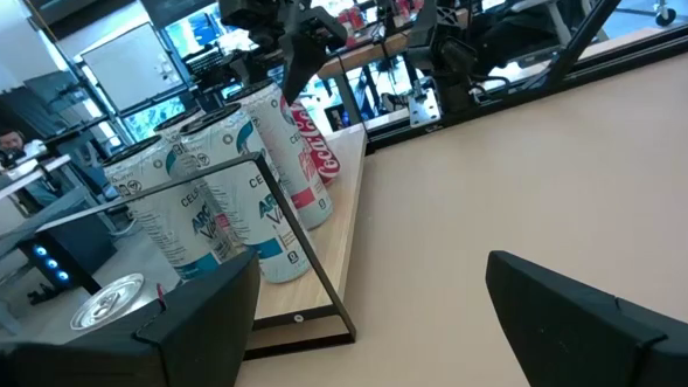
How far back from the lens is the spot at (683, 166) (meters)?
0.354m.

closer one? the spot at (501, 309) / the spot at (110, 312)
The spot at (501, 309).

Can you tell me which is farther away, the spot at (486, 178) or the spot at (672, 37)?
The spot at (672, 37).

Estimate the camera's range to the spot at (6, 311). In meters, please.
2.116m.

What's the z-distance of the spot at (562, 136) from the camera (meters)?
0.494m.

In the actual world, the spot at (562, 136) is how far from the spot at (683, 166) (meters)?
0.152m.

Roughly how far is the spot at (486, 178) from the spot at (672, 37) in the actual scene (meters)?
0.425m.

